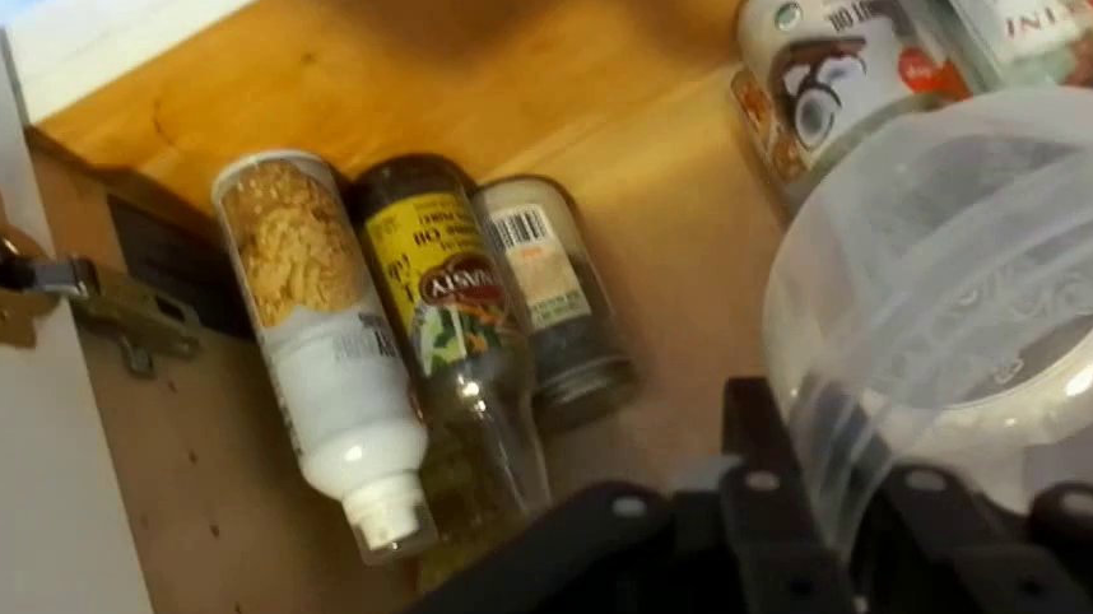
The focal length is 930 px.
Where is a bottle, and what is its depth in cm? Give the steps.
Position in the image: (336, 370)
Edges: (265, 153), (399, 556)
Span in pixels = sqrt((399 - 265)^2 + (556 - 153)^2) = 425 px
Physical span ≈ 19.5 cm
Distance = focal length * physical span / span in pixels = 930 * 19.5 / 425 = 42.7 cm
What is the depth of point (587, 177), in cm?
57.1
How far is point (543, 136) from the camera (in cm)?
51.9
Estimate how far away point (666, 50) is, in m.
0.494
